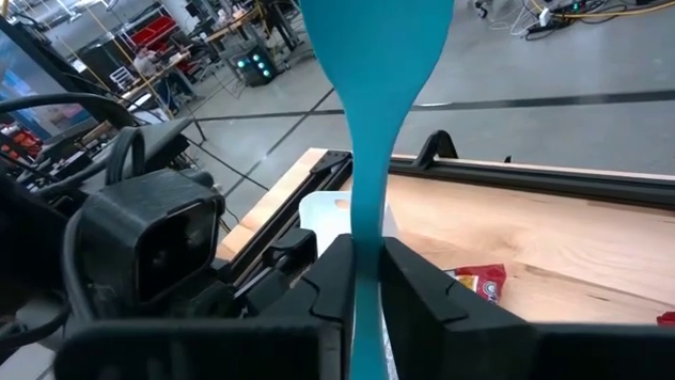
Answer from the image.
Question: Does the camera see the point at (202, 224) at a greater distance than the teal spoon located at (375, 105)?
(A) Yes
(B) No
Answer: A

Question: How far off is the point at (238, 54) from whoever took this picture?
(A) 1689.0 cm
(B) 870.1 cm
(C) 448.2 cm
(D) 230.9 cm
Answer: C

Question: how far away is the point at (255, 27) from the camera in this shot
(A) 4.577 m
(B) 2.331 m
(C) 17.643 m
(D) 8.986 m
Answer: A

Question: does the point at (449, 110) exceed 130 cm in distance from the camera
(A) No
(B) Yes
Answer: B

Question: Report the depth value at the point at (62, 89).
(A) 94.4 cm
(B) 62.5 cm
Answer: B

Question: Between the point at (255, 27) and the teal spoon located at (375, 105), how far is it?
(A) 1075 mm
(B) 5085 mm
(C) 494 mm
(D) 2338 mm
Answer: B

